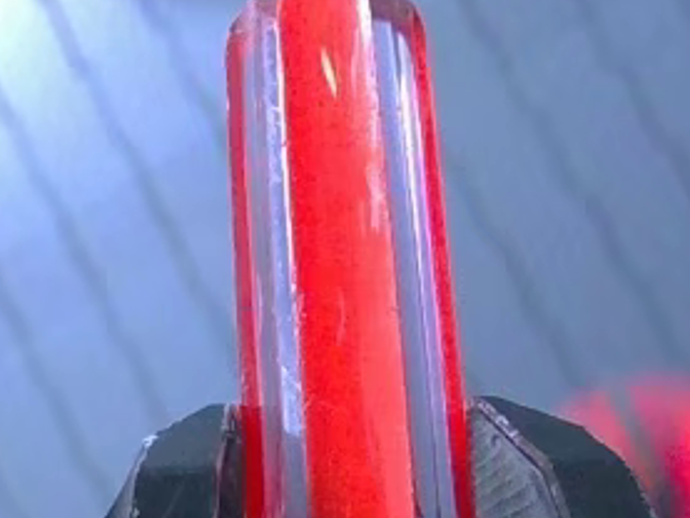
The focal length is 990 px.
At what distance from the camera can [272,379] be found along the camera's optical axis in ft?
0.335

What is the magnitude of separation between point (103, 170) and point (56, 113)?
2.6 cm

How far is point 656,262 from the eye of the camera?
0.305 m

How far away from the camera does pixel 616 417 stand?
0.299m

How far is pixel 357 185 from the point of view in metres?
0.106

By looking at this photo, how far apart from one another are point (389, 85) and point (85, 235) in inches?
8.97

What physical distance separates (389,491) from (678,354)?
0.742 feet

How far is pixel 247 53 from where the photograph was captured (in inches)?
4.49

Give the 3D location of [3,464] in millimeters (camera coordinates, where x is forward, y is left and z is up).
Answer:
(310, 112, -67)

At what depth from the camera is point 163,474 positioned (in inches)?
3.21

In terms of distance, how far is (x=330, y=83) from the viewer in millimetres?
109

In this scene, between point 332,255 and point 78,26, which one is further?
point 78,26

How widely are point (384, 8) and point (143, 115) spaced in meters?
0.223

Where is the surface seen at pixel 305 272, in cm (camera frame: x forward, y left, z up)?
(10.3, 0.4, -0.2)

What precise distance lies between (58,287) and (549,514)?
26.6 cm

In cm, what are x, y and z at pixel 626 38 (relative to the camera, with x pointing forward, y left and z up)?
(31.6, -8.6, 6.7)

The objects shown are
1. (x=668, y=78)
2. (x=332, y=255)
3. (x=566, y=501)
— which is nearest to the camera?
(x=566, y=501)

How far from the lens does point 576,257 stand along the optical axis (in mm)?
307

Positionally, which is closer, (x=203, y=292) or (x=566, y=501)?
(x=566, y=501)

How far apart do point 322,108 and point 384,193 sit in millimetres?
12

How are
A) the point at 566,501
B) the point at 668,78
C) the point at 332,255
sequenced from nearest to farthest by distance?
the point at 566,501
the point at 332,255
the point at 668,78

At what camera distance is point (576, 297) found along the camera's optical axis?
0.306 metres

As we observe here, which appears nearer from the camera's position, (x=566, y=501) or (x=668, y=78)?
(x=566, y=501)
